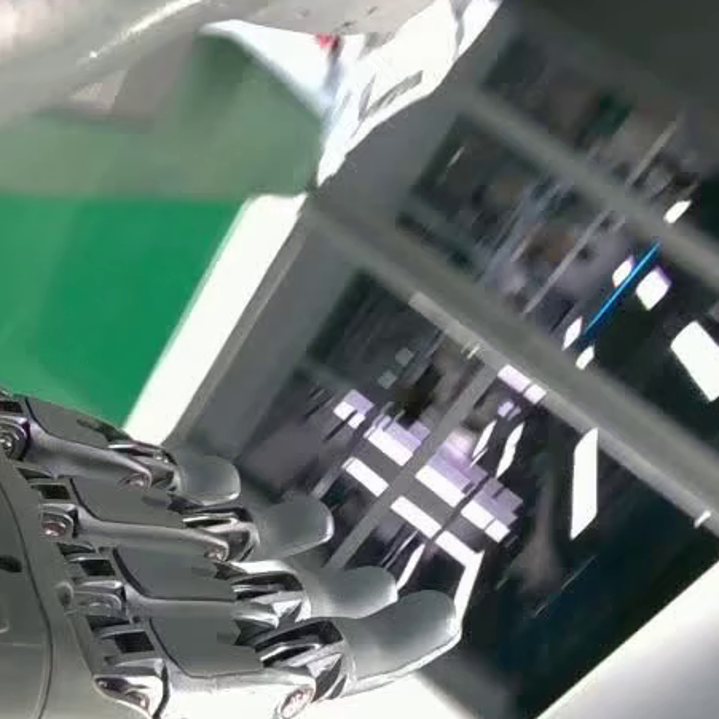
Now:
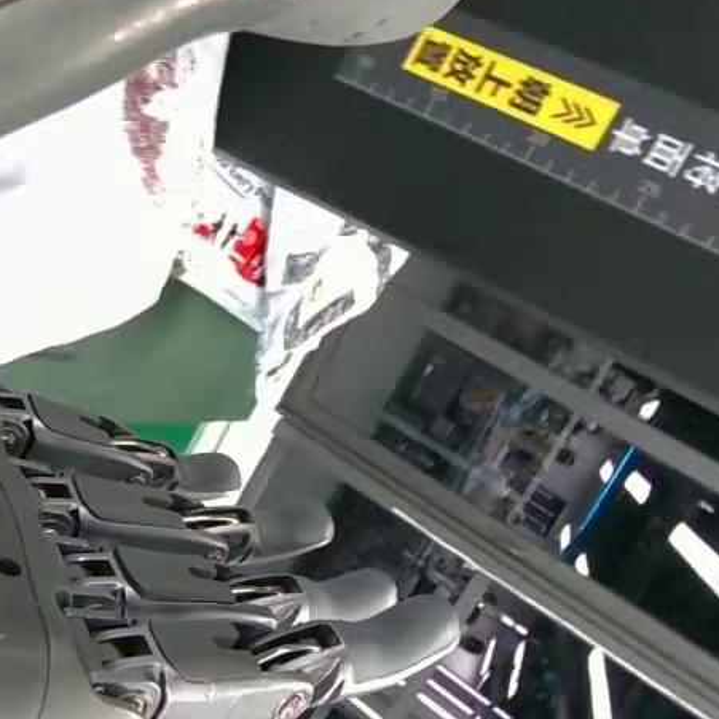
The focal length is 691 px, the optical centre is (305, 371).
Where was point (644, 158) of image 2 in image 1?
out of view
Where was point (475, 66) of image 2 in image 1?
out of view
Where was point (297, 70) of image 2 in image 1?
out of view
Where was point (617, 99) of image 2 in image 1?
out of view
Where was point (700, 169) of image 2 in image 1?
out of view
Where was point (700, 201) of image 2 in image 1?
out of view
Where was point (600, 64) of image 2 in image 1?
out of view
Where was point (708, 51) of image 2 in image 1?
out of view
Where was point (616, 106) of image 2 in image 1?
out of view
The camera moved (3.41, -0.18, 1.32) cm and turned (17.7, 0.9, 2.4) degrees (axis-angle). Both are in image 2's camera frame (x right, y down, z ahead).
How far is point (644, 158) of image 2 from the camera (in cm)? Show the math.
Match in image 1: out of view, so can't triangulate
Depth ~ 25.4 cm
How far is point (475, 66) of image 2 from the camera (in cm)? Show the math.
Match in image 1: out of view, so can't triangulate
Depth ~ 27.8 cm
